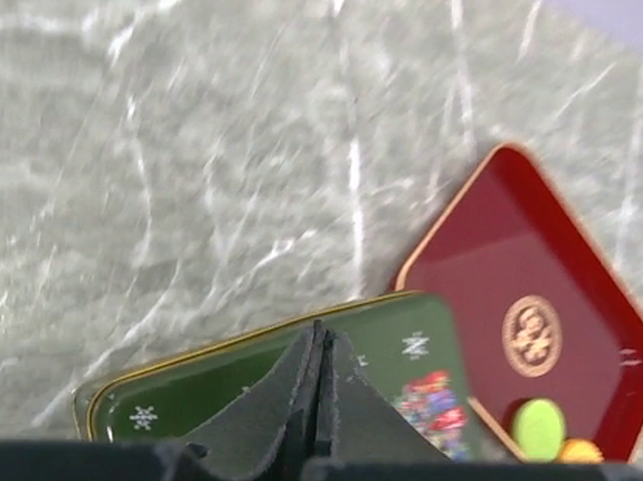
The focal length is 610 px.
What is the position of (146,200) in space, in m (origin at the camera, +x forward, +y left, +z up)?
(0.302, 0.085, 0.019)

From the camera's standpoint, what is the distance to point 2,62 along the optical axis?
28.1 centimetres

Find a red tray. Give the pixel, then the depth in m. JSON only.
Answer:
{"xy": [541, 280], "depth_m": 0.433}

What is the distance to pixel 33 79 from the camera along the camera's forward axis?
0.286 metres

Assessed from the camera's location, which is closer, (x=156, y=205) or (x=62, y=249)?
(x=62, y=249)

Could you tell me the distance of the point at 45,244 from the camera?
0.908 feet

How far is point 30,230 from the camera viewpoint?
0.274 meters

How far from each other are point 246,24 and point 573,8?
305mm

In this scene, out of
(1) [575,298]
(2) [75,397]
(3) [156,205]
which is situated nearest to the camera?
(2) [75,397]

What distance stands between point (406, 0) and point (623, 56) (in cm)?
24.7

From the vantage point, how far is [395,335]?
0.912 ft

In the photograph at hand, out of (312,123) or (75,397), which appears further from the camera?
(312,123)

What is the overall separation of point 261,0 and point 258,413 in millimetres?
312

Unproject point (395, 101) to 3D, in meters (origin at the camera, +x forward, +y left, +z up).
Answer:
(0.392, -0.048, 0.089)

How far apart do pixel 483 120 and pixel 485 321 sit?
0.144 m

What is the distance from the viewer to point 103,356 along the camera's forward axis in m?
0.280

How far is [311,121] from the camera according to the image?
0.358 m

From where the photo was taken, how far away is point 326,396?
98mm
